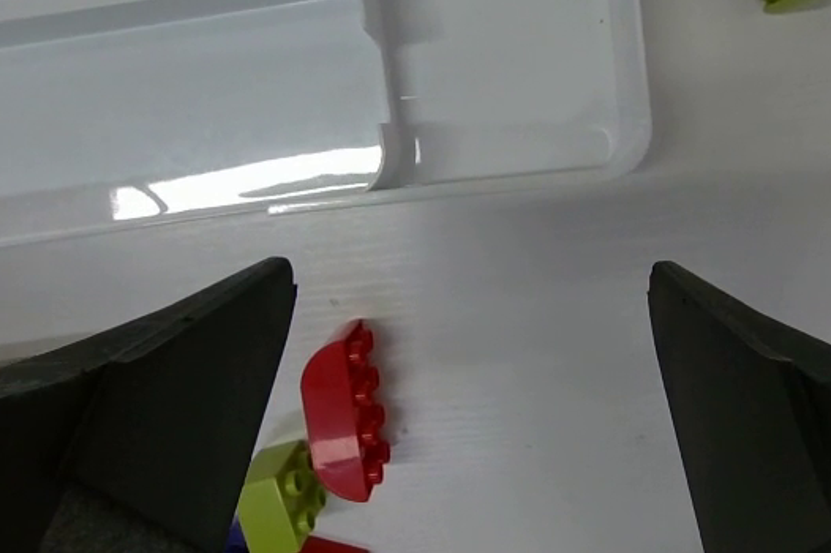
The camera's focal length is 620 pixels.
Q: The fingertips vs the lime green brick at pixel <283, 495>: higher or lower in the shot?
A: In the shot, the fingertips appear higher than the lime green brick at pixel <283, 495>.
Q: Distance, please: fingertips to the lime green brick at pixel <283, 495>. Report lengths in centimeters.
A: It's 15.0 centimetres.
